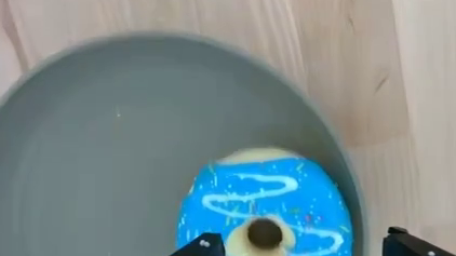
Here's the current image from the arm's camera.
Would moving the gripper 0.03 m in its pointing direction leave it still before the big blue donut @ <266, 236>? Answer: yes
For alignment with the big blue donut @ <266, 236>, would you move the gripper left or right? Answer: left
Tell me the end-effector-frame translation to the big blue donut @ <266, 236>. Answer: left: 0.012 m, then down: 0.025 m, then forward: 0.047 m
